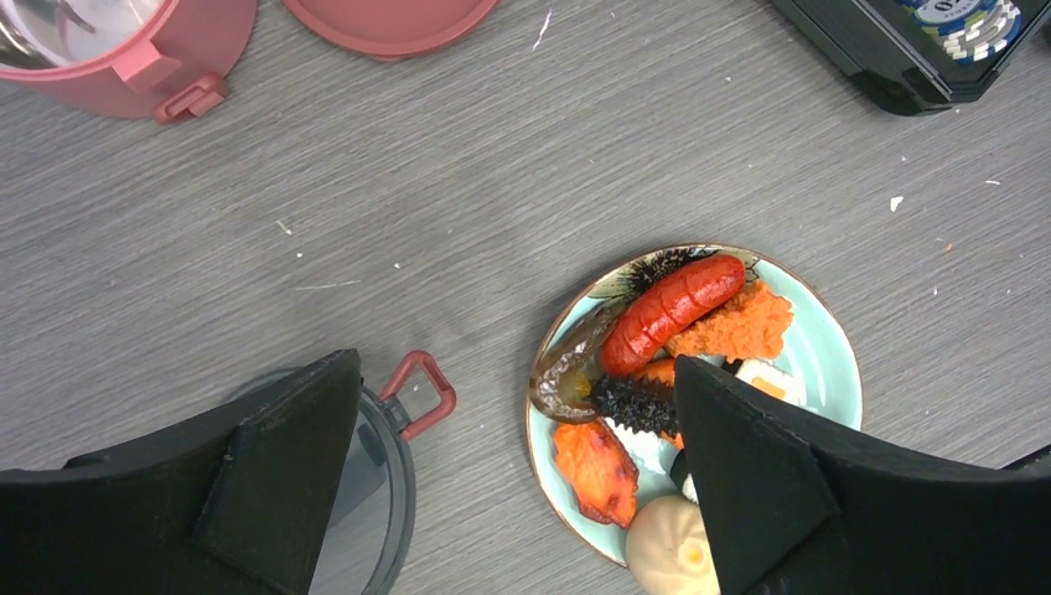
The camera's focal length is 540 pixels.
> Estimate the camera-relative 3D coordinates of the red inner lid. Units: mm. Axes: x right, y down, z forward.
(-76, -151, 297)
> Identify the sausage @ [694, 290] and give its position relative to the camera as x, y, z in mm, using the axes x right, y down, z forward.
(90, -5, 285)
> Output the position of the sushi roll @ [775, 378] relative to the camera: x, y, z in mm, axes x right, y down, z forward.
(141, 44, 302)
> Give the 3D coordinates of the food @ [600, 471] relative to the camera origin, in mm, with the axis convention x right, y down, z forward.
(42, 95, 299)
